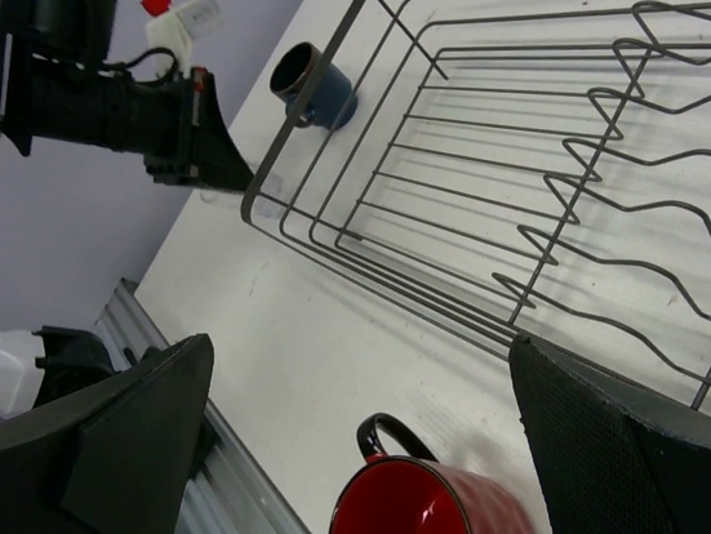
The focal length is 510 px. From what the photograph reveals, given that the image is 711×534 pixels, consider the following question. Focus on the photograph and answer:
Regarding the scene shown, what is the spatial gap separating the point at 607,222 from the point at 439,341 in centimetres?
14.0

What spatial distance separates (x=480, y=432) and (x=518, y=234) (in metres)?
0.141

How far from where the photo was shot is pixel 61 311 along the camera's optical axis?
743mm

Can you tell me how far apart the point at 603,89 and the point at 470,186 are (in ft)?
0.380

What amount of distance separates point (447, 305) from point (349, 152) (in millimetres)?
224

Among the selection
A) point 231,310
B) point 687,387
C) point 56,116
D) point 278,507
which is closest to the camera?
point 687,387

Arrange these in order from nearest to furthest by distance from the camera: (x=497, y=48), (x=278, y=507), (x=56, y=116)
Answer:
(x=56, y=116) < (x=278, y=507) < (x=497, y=48)

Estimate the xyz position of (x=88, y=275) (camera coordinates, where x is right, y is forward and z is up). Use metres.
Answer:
(-0.393, 0.747, -0.012)

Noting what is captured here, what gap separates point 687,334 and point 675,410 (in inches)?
8.87

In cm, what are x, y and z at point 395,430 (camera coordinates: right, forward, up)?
(2.4, 30.6, -9.9)

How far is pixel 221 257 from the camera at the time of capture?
0.626 meters

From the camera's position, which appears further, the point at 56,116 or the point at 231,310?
the point at 231,310

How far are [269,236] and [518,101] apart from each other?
0.982ft

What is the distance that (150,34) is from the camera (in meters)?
0.422

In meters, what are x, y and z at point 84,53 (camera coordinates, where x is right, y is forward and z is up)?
(-0.190, 0.357, 0.150)

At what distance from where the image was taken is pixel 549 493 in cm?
11.6

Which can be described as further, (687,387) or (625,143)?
(625,143)

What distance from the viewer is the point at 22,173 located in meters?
0.653

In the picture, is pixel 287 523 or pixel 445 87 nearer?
pixel 287 523

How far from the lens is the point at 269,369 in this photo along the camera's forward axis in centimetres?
48.8

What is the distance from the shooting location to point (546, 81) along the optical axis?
0.398 m

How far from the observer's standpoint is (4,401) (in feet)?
1.421

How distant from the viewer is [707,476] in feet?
0.202
